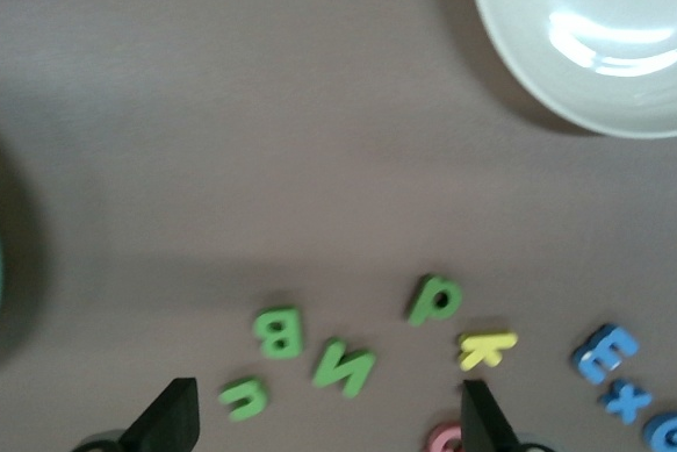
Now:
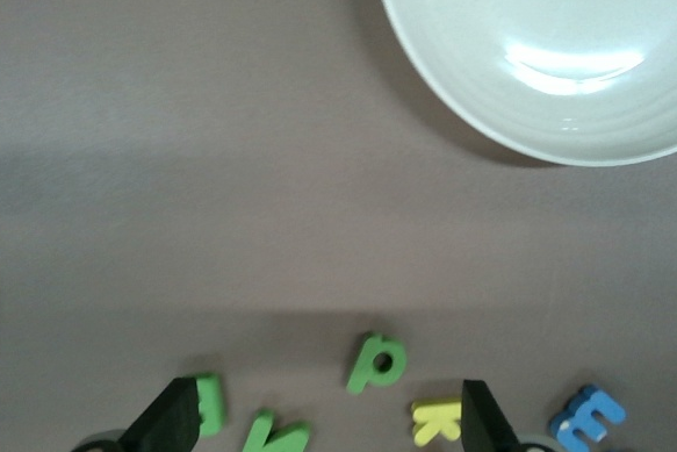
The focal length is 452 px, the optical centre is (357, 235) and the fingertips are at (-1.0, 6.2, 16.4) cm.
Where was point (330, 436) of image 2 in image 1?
[391, 360]
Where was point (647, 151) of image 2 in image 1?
out of view
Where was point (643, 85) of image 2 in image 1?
out of view
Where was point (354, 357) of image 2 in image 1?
[416, 295]
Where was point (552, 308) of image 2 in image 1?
[584, 258]
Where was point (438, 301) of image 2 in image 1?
[489, 249]
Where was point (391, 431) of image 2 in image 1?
[443, 357]
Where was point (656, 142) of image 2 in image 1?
out of view
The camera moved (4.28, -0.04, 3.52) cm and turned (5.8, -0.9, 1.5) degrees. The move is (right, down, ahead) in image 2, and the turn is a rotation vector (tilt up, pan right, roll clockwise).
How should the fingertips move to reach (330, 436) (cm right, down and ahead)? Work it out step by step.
Match in image 1: (391, 360)
Lens distortion: small
Corrected for the turn = (391, 360) rotated by (-5.8, 0.9, -1.5) degrees = (403, 410)
Shift in x = 403 - 330 = 73 px
Pixels from centre = 403 - 357 = 46 px
Depth = (focal length · move right - pixels from centre · move ahead) / shift = (452 · 4.28 - 46 · 3.52) / 73 = (1934.56 - 161.92) / 73 = 1772.64 / 73 = 24.3 cm
Right of the camera = (x - centre x) · depth / focal length = (330 - 357) · 24.3 / 452 = -1.5 cm
Down from the camera = (y - centre y) · depth / focal length = (436 - 235) · 24.3 / 452 = 10.8 cm
From the fingertips = (right, down, depth) - fingertips = (-1.5, 10.8, 24.3) - (-1.0, 6.2, 16.4) = (-0.5, 4.6, 7.9) cm
Between the fingers? no
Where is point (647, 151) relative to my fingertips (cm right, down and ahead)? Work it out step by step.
Match in image 1: out of view, so can't triangulate
Estimated depth ≈ 19.5 cm
Right of the camera = (x - centre x) · depth / focal length = (647 - 357) · 19.5 / 452 = 12.5 cm
Down from the camera = (y - centre y) · depth / focal length = (151 - 235) · 19.5 / 452 = -3.6 cm
From the fingertips = (right, down, depth) - fingertips = (12.5, -3.6, 19.5) - (-1.0, 6.2, 16.4) = (13.5, -9.8, 3.1) cm
Between the fingers? no
